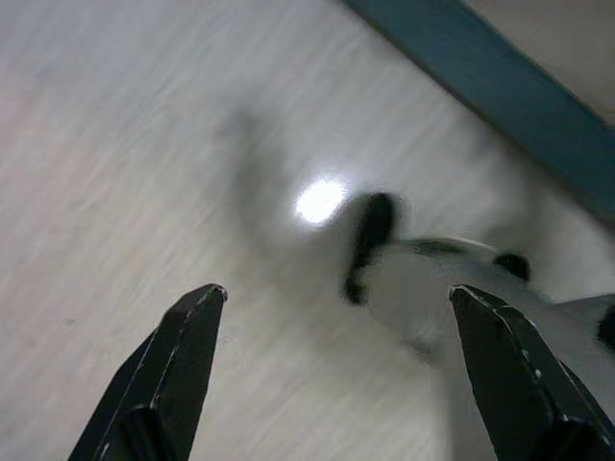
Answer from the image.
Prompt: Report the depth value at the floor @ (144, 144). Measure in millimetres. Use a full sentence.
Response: In camera coordinates, the floor @ (144, 144) has a depth of 585 mm.

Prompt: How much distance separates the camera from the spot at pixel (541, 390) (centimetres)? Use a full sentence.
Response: The spot at pixel (541, 390) sits 7.2 cm from the camera.

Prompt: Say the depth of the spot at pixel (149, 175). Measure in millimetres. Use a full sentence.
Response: The spot at pixel (149, 175) appears at a camera distance of 590 mm.

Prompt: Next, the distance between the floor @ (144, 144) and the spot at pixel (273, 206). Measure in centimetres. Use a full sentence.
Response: Measured in 3D, the distance from the floor @ (144, 144) to the spot at pixel (273, 206) is 21.3 cm.

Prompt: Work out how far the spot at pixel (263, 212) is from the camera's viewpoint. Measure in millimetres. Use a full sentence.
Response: The camera is separated from the spot at pixel (263, 212) by 606 mm.

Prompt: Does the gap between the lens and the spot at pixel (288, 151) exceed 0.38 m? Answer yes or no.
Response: yes

